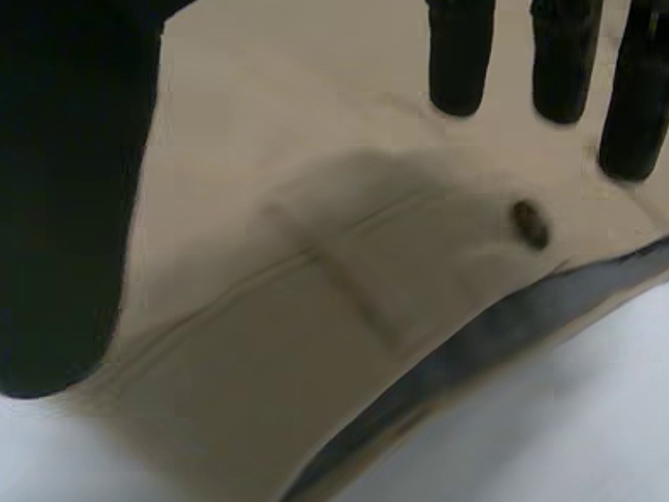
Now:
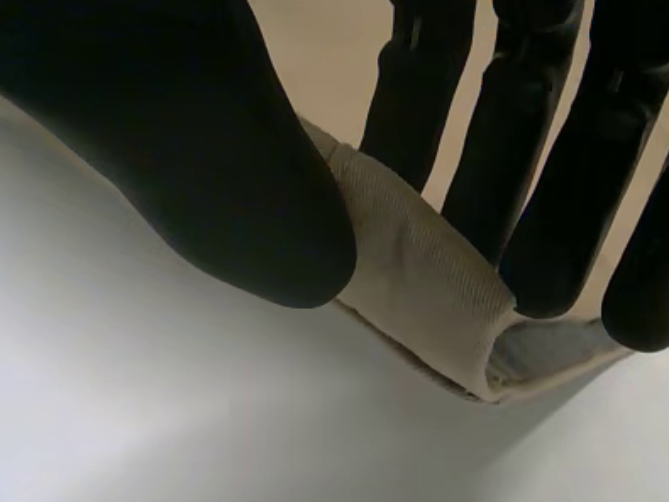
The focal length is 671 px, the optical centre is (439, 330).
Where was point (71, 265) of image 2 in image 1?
out of view
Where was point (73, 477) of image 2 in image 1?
out of view
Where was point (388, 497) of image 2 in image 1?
out of view
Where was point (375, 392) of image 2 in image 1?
out of view
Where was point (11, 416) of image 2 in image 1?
out of view
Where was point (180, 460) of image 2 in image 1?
out of view
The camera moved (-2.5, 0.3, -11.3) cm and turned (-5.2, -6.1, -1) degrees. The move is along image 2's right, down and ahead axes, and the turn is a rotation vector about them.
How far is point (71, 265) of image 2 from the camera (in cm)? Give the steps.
Match in image 1: out of view, so can't triangulate
Depth ≈ 22.9 cm
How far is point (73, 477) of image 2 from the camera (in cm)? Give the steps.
Match in image 1: out of view, so can't triangulate
Depth ≈ 19.7 cm
